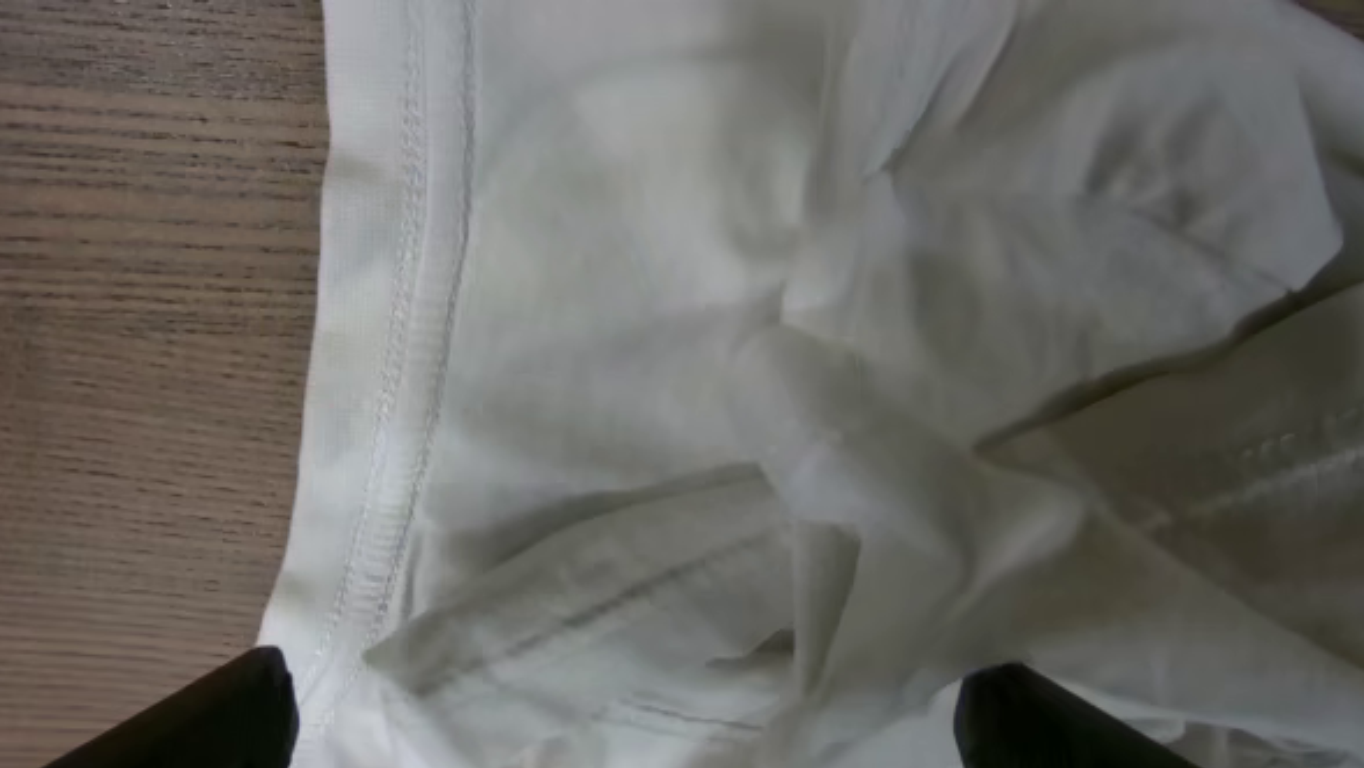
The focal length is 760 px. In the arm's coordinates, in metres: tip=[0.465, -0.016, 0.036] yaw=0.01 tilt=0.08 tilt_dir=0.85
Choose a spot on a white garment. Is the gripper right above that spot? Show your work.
White garment: pixel (757, 247)
Spot straight below the gripper: (617, 567)
Error right in the picture: about 0.019 m
Error up in the picture: about 0.049 m
Picture right, in the arm's axes = (cos(yaw), sin(yaw)) = (cos(0.01), sin(0.01)) = (1.000, 0.010)
Picture up, in the arm's axes = (-sin(yaw), cos(yaw)) = (-0.010, 1.000)
Move = error right * picture right + error up * picture up = 0.019 * (1.000, 0.010) + 0.049 * (-0.010, 1.000) = (0.019, 0.049) m
New position = tip + move = (0.465, -0.016) + (0.019, 0.049) = (0.484, 0.033) m
Length of the move = sqrt(0.019^2 + 0.049^2) = 0.053 m
Lined up (within 0.02 m)? 0.053 >= 0.02, so no
